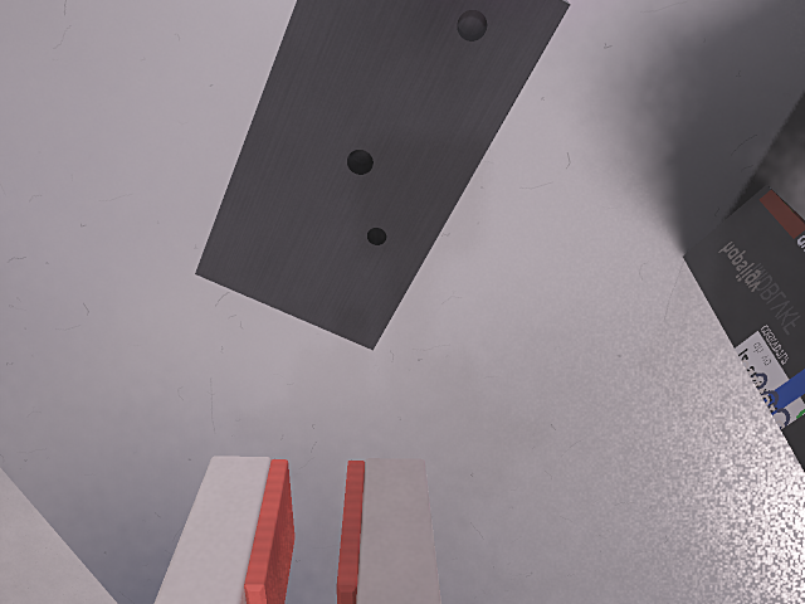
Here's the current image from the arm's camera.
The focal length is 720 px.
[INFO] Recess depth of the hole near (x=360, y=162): 1 centimeter
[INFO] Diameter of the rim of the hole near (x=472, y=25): 1 centimeter
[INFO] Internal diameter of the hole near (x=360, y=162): 1 centimeter
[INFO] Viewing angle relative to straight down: 32 deg
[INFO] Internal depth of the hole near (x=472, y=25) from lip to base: 1 centimeter
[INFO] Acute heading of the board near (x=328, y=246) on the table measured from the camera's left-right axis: 64 deg
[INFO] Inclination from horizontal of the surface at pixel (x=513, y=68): 0 deg
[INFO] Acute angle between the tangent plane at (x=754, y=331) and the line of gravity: 0 deg
